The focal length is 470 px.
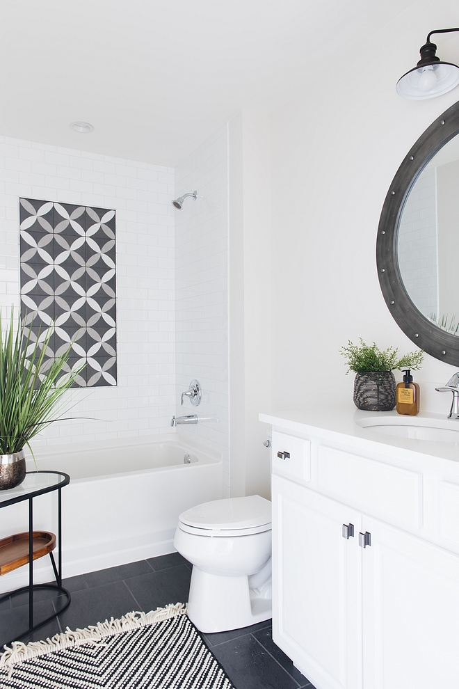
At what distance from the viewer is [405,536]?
47.9 inches

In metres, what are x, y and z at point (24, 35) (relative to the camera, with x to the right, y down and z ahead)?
(-0.91, -1.38, 2.09)

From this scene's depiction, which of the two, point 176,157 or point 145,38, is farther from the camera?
point 176,157

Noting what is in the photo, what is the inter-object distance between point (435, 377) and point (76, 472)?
244 cm

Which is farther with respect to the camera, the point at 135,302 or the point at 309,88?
the point at 135,302

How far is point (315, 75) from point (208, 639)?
2.68 meters

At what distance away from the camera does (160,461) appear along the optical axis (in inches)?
139

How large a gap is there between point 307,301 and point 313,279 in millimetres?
123

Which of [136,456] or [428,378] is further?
[136,456]

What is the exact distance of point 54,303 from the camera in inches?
129

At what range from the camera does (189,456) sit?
3.19 m

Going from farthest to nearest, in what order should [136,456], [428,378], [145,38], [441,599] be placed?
[136,456]
[145,38]
[428,378]
[441,599]

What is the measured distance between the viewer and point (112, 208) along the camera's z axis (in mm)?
3508

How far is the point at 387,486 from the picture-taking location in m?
1.27

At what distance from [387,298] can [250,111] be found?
153cm

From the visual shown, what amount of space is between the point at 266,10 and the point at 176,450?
2.69 meters

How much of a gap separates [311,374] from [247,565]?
982mm

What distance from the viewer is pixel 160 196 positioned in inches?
145

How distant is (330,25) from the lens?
6.59 ft

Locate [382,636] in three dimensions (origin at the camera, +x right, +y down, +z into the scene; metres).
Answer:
(0.42, 0.80, 1.29)

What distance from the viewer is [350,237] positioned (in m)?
2.20

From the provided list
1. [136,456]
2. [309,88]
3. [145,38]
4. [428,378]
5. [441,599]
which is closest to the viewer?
[441,599]

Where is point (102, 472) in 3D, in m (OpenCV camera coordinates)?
(-0.90, 0.91, 3.32)
